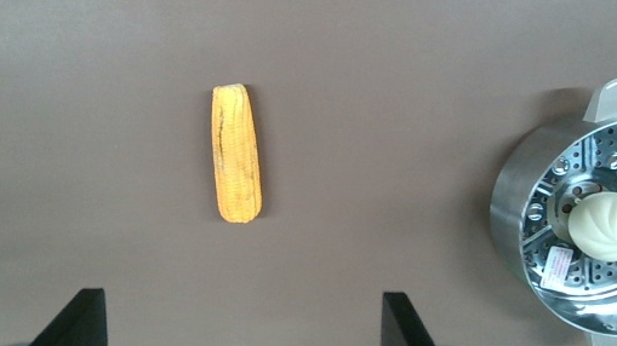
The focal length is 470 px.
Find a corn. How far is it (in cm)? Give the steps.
Pixel: (234, 145)
Edges: (229, 84), (241, 222)
Size in the image = sqrt((241 - 229)^2 + (222 - 84)^2) = 139 px
Actual size ≈ 15.2 cm
Depth = focal length * actual size / size in the image = 470 * 15.2 / 139 = 51.4 cm
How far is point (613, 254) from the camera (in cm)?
51.0
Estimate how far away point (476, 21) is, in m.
0.522
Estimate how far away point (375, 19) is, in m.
0.524
